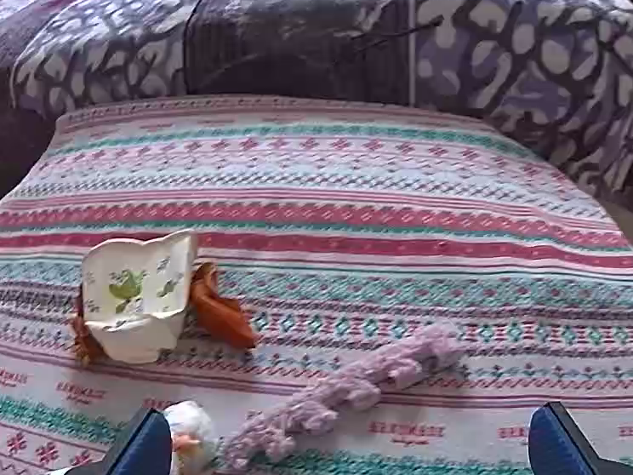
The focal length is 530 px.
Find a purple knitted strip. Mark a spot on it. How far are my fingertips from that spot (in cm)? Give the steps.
Where the fingertips would meet: at (349, 413), depth ≈ 13.1 cm
Purple knitted strip: at (352, 386), depth ≈ 28.7 cm
Ahead = object depth − fingertip depth = 28.7 − 13.1 = 15.6 cm
Right of the fingertips ≈ 0.1 cm
Down from the fingertips ≈ 2.6 cm
Distance = √(ahead² + right² + down²) = √(15.6² + 0.1² + 2.6²) = 15.8 cm
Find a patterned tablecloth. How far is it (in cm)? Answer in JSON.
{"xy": [446, 258], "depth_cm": 35.8}
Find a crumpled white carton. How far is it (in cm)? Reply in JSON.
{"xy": [135, 300], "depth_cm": 32.8}
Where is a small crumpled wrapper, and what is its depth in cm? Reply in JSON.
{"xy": [191, 445], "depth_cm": 25.3}
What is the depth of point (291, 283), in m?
0.36
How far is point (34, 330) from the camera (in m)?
0.35
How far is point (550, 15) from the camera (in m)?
0.48
